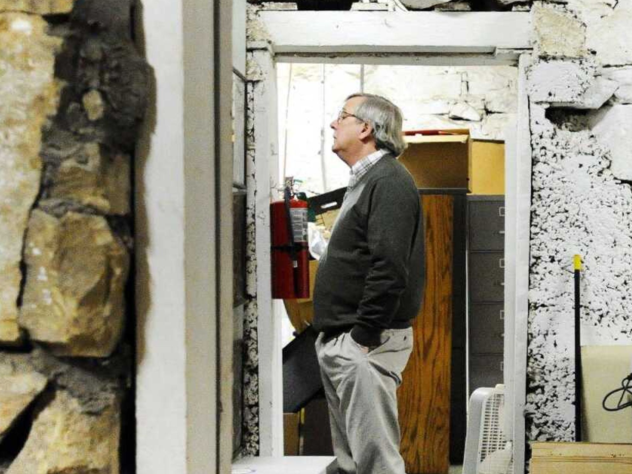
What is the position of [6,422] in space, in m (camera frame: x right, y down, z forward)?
(-0.40, 0.24, 1.35)

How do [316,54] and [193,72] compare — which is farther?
[316,54]

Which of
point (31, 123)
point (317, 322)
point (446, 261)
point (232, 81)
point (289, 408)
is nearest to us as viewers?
point (31, 123)

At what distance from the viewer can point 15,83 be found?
133cm

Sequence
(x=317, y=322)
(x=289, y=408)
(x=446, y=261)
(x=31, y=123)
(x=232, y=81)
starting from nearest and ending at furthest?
(x=31, y=123) → (x=232, y=81) → (x=317, y=322) → (x=289, y=408) → (x=446, y=261)

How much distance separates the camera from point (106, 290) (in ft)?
4.43

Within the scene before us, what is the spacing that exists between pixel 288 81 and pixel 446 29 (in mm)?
2509

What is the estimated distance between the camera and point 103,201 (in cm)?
135

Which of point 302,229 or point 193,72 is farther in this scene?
point 302,229

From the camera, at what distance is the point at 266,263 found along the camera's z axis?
3.89 meters

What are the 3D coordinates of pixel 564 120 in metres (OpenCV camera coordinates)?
(0.91, -0.43, 3.89)

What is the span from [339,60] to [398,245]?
83 cm

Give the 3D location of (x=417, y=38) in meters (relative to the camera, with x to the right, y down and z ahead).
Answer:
(0.37, -0.72, 3.84)

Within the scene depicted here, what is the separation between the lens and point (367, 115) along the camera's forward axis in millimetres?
3719

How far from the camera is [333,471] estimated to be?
361 cm

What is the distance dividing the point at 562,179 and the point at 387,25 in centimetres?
85

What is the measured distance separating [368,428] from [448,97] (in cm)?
308

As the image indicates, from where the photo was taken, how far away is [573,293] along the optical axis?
3891mm

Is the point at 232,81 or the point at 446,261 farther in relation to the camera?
the point at 446,261

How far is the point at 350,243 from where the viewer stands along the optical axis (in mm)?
3603

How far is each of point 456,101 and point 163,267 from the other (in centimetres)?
497

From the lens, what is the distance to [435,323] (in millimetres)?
5734

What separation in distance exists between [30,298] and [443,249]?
15.0ft
